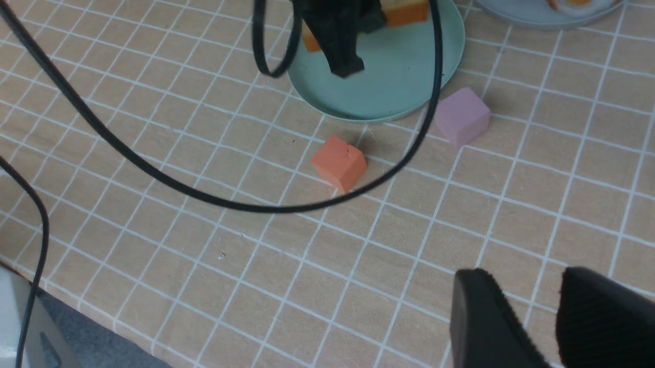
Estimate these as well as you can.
Do you know how wide the pink cube at (462,114) is, in cm? Digits only.
Answer:
4.5
i need the depth for the pink cube at (462,114)
(Unit: cm) Digits only.
Answer:
41.6
